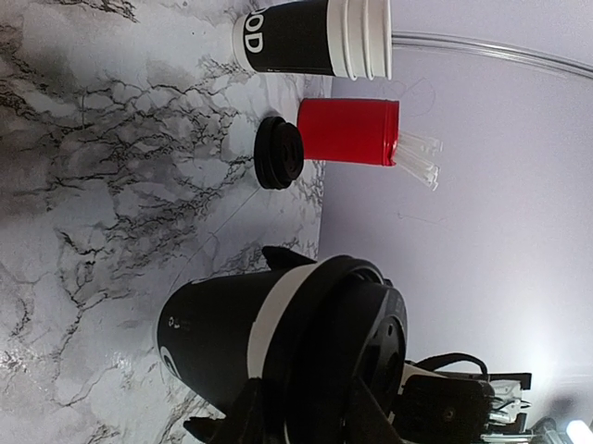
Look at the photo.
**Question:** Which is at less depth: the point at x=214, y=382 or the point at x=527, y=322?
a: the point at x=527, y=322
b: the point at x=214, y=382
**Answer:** b

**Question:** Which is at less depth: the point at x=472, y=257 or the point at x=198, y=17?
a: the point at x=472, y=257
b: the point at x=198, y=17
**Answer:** b

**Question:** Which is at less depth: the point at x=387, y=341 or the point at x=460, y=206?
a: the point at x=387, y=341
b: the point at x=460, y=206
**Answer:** a

